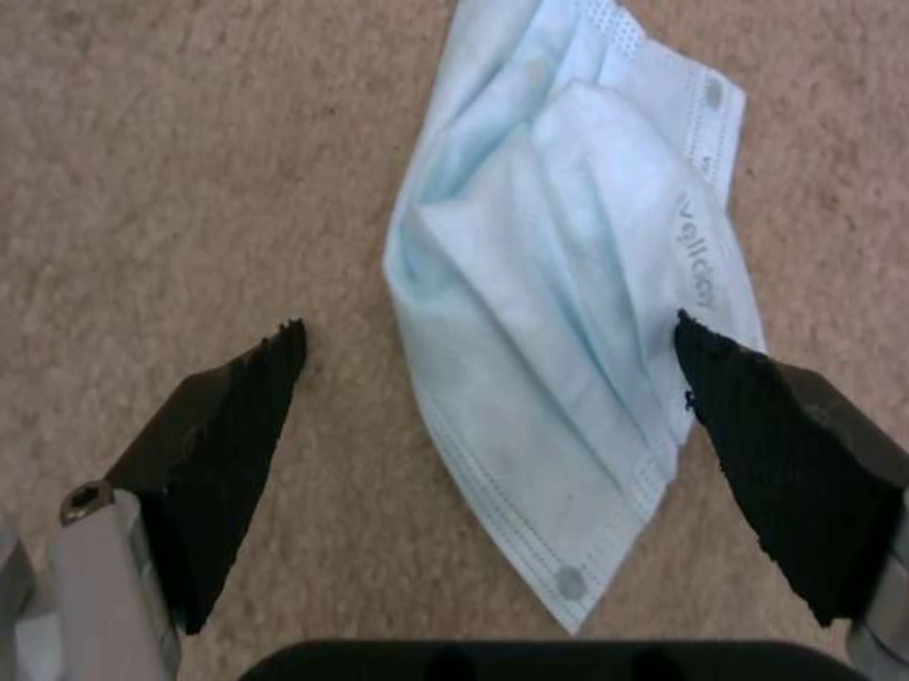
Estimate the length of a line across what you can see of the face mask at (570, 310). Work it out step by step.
Physical span ≈ 9.4 cm
Edges: (400, 325), (753, 296)
Span in pixels = √((753 − 400)² + (325 − 296)²) = 354 px
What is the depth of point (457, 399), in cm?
10.8
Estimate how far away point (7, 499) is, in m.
0.11
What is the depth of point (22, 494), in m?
0.11
